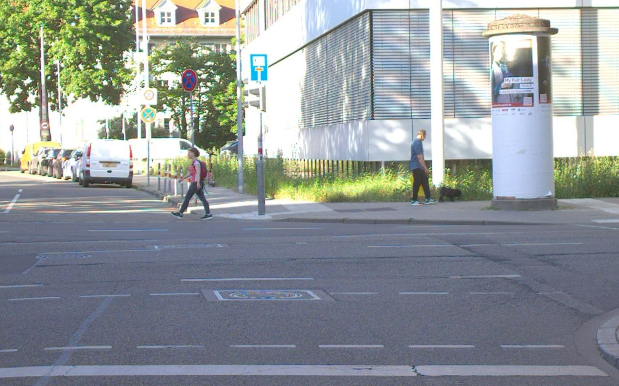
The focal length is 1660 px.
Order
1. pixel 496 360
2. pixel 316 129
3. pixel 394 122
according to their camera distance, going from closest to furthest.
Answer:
pixel 496 360, pixel 394 122, pixel 316 129

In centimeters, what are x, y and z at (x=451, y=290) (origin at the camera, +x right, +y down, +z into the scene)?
(148, 102, 1745)

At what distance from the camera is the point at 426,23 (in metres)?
47.1

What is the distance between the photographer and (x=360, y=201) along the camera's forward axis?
40.3m

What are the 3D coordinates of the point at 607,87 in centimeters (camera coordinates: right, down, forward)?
(854, -303, 4770)

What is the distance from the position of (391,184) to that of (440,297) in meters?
24.5

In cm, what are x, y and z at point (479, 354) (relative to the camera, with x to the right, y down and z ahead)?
(128, 121, 1253)

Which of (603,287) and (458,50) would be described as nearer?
(603,287)

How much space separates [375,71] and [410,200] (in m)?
9.60

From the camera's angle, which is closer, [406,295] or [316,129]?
[406,295]

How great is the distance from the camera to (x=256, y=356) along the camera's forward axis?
40.5ft

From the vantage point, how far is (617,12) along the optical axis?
156ft

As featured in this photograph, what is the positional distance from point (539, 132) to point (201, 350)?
79.8 ft

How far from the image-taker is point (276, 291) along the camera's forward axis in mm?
17276

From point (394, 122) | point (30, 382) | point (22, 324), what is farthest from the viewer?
point (394, 122)

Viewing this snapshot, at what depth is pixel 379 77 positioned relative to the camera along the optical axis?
159ft

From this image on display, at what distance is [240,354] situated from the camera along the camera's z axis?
1240 cm

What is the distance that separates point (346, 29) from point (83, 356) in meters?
43.8

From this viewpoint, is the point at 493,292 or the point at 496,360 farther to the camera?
the point at 493,292

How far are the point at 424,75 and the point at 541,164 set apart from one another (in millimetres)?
11502

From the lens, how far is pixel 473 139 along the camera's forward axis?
4716 centimetres

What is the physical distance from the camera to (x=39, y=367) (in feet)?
38.1

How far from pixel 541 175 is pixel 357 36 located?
58.8 feet
